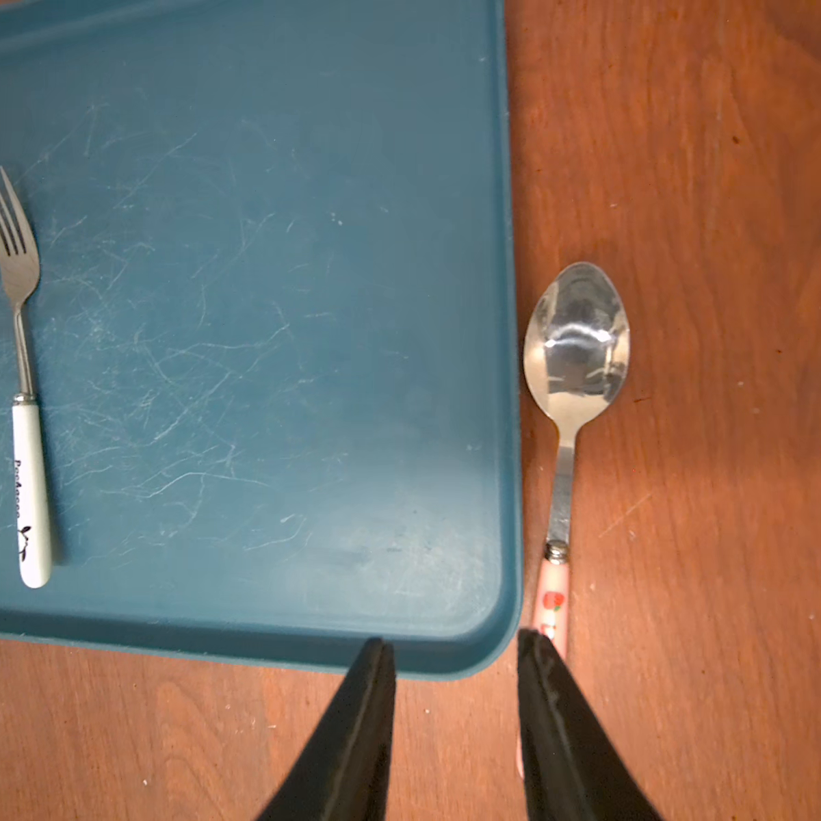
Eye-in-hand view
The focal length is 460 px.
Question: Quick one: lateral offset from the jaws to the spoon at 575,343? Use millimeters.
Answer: Right: 37 mm.

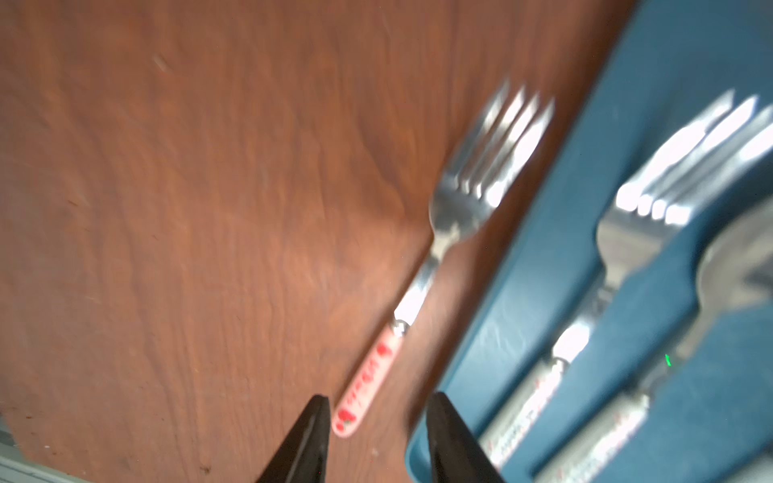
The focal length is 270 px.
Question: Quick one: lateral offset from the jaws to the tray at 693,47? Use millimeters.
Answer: Right: 90 mm.

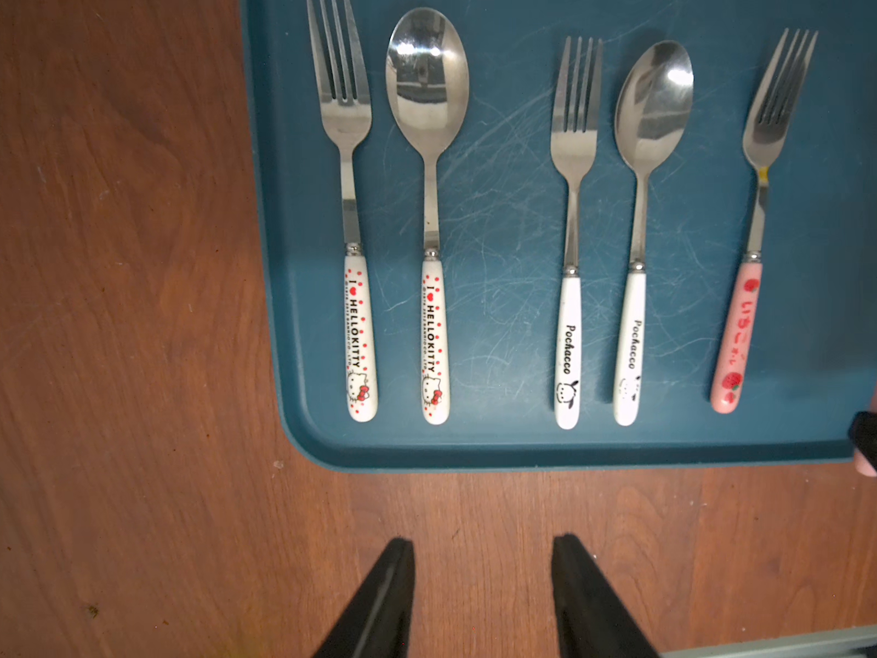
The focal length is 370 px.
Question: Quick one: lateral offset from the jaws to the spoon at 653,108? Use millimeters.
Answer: Right: 78 mm.

